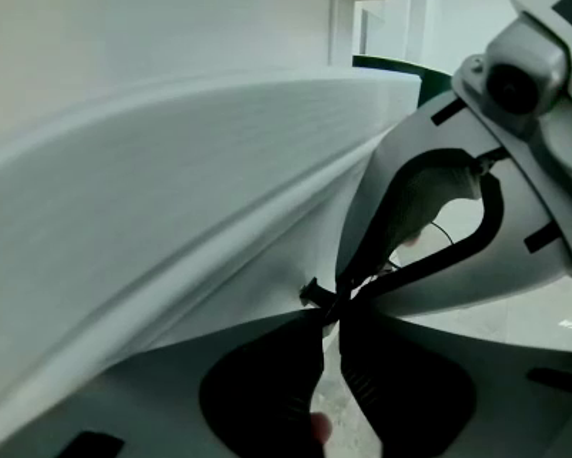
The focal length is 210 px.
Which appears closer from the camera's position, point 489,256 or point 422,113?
point 489,256

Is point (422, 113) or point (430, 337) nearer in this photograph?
point (430, 337)

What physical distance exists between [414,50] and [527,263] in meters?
2.769

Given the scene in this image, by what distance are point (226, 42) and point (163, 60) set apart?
39 millimetres

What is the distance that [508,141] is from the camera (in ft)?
0.162

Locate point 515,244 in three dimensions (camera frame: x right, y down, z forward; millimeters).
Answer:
(81, 8, 50)

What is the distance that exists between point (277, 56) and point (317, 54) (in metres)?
0.051

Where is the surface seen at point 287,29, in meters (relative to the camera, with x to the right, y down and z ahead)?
(-0.006, -0.144, 0.120)

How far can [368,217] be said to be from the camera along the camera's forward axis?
9.4cm

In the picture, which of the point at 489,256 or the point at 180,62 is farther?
the point at 180,62

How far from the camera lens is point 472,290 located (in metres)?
0.061

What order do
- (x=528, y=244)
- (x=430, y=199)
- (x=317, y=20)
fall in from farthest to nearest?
1. (x=317, y=20)
2. (x=430, y=199)
3. (x=528, y=244)

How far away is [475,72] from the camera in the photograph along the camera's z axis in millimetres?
50

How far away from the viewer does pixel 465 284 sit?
63 millimetres

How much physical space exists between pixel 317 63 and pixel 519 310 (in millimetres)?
935

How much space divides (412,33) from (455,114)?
108.21 inches

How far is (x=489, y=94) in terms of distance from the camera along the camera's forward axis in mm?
44

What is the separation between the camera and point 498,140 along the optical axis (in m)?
0.053

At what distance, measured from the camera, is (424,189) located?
0.095 meters

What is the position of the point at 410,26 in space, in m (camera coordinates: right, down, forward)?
(1.208, -2.165, 1.450)

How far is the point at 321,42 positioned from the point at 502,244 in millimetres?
204

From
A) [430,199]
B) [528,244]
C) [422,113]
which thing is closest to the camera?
[528,244]

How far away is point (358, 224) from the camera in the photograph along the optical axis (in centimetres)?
9.8
